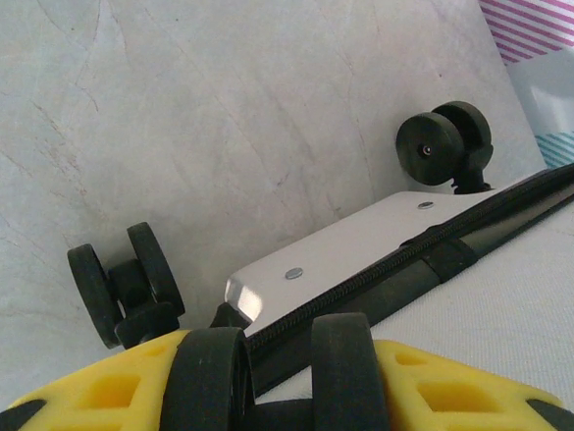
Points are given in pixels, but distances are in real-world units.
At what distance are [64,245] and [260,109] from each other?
0.150 m

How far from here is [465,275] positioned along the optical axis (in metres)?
0.147

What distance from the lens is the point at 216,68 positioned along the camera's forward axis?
0.250 metres

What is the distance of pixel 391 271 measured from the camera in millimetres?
158

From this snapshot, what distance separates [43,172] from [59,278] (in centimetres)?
6.1

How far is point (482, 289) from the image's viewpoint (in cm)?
13.6

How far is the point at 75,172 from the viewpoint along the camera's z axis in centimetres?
21.9

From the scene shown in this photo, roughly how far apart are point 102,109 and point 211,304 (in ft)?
0.463

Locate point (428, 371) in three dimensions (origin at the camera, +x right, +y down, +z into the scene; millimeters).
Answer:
(27, 29, 73)

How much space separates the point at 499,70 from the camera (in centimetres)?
37.2

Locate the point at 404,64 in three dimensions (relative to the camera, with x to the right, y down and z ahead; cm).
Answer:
(9.8, -12.6, 31.9)

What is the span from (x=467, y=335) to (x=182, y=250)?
0.599ft

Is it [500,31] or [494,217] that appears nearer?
[494,217]

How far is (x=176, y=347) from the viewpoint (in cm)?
8.2

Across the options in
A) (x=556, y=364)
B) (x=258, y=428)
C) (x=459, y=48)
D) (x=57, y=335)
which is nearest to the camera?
(x=258, y=428)

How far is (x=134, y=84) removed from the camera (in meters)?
0.229

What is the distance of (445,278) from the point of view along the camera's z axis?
0.148 m

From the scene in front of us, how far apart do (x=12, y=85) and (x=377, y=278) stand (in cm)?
21.2

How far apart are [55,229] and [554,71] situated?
433 mm

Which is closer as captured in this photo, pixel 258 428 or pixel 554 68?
pixel 258 428

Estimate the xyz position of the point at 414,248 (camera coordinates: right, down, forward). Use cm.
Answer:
(5.4, 1.4, 16.4)

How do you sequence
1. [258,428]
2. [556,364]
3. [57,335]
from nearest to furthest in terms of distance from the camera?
[258,428], [556,364], [57,335]

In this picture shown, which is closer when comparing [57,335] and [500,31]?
[57,335]
